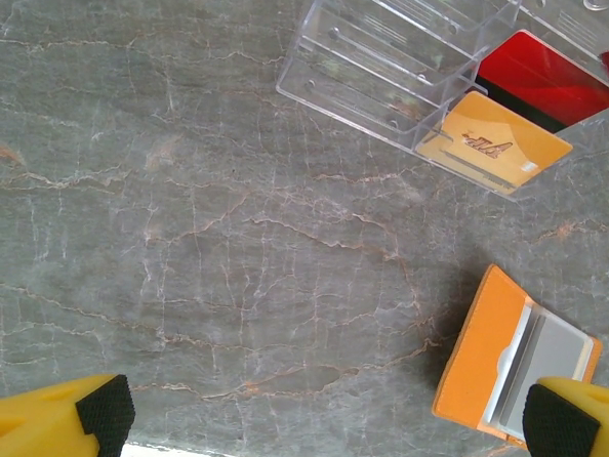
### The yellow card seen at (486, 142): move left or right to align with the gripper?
Left

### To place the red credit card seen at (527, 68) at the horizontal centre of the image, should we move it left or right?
Left

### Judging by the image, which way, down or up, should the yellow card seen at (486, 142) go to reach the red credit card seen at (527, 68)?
Up

